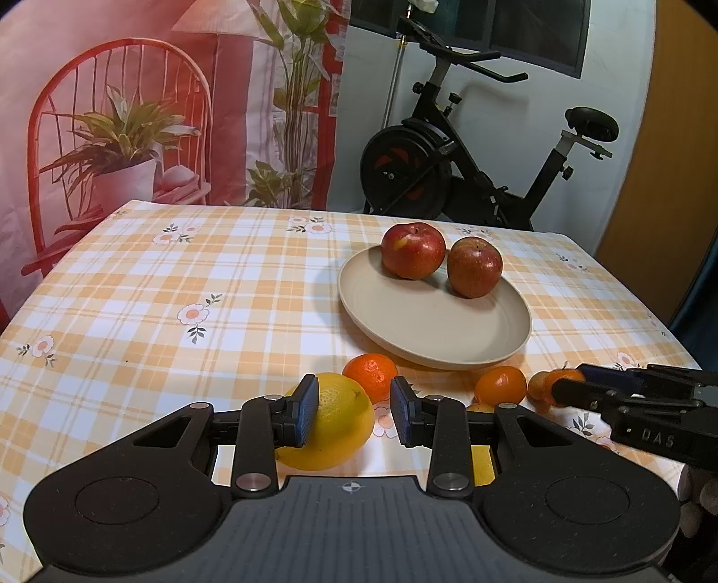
Question: Is the spot at (215,48) out past 300 millimetres from the camera?
Answer: Yes

Question: What's the z-distance of the spot at (433,343) from the camera, in millimetres? Reply in plain English.
Answer: Looks like 290 millimetres.

Question: So how far away from us is the spot at (458,337) in this picture, in millimetres? Reply in plain English.
Answer: I'd say 301 millimetres.

Question: How far is the spot at (235,127) from where the picture was taken, in millimetres? Reply in plain English.
Answer: It's about 676 millimetres away.

